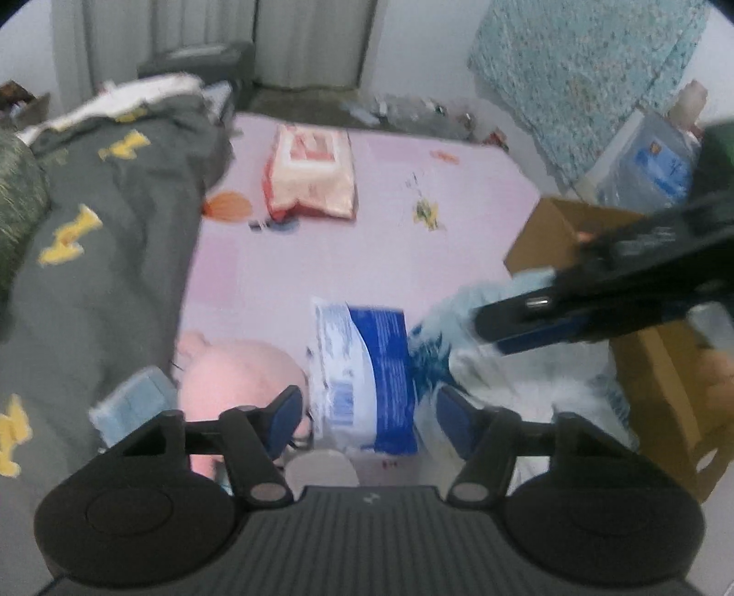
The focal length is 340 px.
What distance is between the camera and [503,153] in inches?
27.17

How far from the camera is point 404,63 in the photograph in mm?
1708

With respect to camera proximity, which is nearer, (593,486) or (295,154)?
(593,486)

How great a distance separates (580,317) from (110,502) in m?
0.176

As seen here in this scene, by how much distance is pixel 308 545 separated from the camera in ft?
0.148

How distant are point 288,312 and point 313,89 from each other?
2228 mm

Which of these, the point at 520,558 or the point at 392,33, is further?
the point at 392,33

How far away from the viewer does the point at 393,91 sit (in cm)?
187.6

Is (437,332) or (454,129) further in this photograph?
(454,129)

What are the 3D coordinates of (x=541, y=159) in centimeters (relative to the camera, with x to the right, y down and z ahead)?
(78.8, -69.5, 133.9)

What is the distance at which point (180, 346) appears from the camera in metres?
0.272

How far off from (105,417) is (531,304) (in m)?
0.255

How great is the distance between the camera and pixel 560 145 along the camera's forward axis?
46.25 inches

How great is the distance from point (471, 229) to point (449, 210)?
0.148 feet

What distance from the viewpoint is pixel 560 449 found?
0.243ft

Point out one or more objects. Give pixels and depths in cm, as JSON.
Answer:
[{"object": "white-and-blue plastic pack", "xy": [367, 361], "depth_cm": 26.8}, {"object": "open brown cardboard box", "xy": [545, 229], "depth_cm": 35.9}, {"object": "pink bed sheet", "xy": [320, 256], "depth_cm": 38.6}, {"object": "soft pink plush toy", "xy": [234, 372], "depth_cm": 20.8}]

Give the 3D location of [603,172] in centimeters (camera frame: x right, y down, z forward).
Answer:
(86.3, -51.1, 98.7)

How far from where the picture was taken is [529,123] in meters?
1.330
